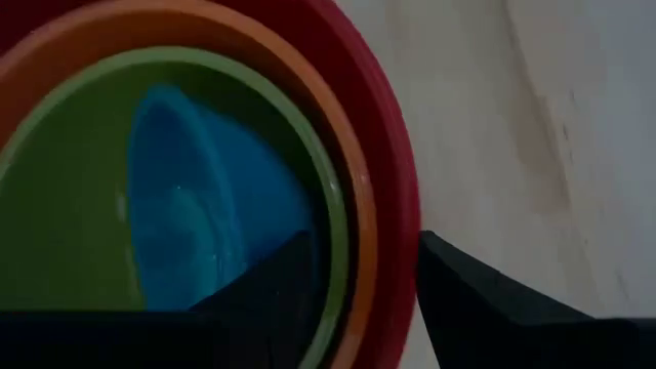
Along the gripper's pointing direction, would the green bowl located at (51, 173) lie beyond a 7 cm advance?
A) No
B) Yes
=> A)
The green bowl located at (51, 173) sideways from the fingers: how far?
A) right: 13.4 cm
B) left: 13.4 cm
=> B)
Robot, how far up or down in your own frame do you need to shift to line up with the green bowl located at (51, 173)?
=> up: 0.9 cm
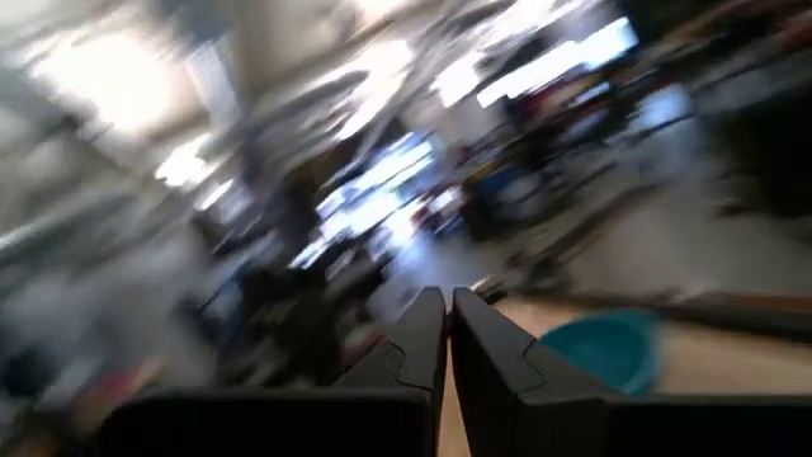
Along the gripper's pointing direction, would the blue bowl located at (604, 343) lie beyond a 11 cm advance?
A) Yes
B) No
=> A)
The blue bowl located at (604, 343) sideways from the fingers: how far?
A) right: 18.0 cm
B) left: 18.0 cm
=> A)
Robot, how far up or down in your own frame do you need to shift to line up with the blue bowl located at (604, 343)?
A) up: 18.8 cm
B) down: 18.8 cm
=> B)
